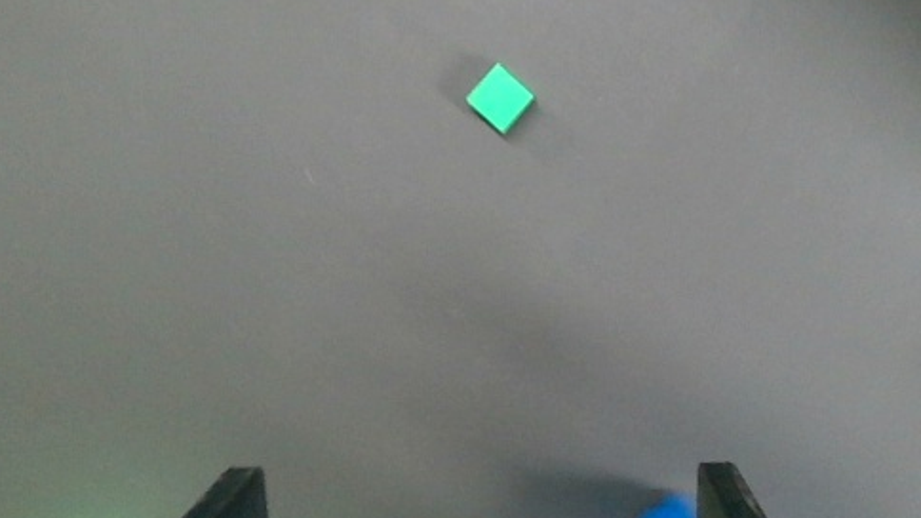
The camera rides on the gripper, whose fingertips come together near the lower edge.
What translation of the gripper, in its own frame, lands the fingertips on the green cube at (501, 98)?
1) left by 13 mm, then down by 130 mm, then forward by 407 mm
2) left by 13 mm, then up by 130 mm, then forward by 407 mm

2) left by 13 mm, then up by 130 mm, then forward by 407 mm

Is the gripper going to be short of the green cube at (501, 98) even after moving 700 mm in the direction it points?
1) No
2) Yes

1) No

